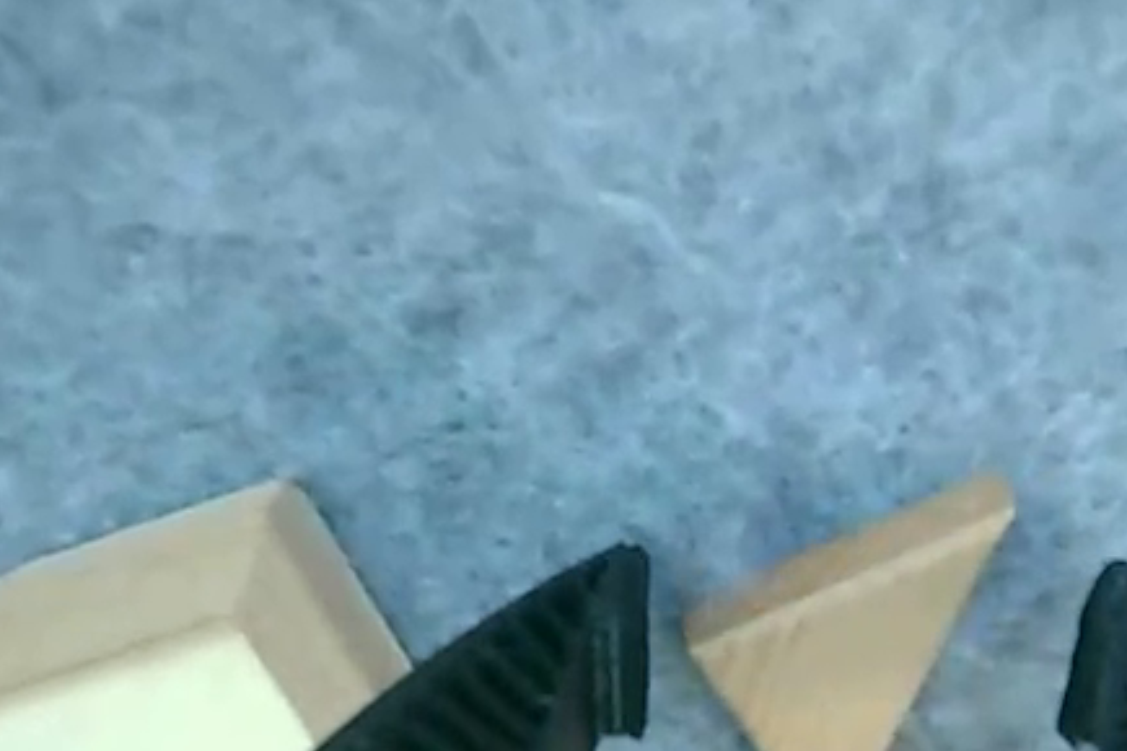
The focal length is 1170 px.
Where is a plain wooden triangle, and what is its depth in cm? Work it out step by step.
Pixel: (853, 638)
Edge pixels: (760, 575), (931, 667)
Span in pixels = √((931 − 760)² + (667 − 575)²) = 194 px
True span ≈ 2.0 cm
Depth = focal length × true span / span in pixels = 1170 × 2.0 / 194 = 12.1 cm
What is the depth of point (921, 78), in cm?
10.4
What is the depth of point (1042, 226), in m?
0.11
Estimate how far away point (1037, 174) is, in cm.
10.7
